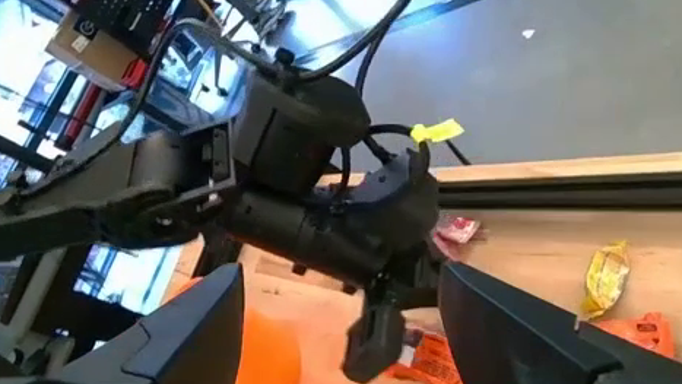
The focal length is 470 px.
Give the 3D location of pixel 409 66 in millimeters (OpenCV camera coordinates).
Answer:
(292, -541, 2094)

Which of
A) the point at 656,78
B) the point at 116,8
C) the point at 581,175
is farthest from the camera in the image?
the point at 116,8

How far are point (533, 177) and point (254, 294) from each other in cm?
36.6

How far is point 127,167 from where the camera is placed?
1.003 feet

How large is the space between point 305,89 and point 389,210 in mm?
92

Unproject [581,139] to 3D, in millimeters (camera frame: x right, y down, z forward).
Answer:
(669, -146, 1378)

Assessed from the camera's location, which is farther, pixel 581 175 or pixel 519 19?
pixel 519 19

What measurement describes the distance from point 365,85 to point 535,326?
226.3 cm

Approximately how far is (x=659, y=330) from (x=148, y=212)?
0.312 metres

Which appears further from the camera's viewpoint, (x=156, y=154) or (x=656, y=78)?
(x=656, y=78)

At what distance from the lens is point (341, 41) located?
103.55 inches

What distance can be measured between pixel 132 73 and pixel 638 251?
7.248 ft

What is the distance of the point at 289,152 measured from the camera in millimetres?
287

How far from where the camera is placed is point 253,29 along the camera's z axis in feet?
11.123

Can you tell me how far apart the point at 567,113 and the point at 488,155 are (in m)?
0.255

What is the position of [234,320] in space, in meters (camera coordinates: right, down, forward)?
(-0.021, 0.025, 0.090)

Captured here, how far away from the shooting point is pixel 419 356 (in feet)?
1.221

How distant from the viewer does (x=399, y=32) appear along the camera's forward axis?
89.47 inches

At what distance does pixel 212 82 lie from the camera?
10.863 feet

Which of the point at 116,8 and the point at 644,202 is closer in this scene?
the point at 644,202

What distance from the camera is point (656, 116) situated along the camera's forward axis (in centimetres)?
126.5

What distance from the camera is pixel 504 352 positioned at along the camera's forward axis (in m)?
0.081

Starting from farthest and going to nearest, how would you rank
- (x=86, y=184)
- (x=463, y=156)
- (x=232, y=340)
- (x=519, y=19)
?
1. (x=519, y=19)
2. (x=463, y=156)
3. (x=86, y=184)
4. (x=232, y=340)
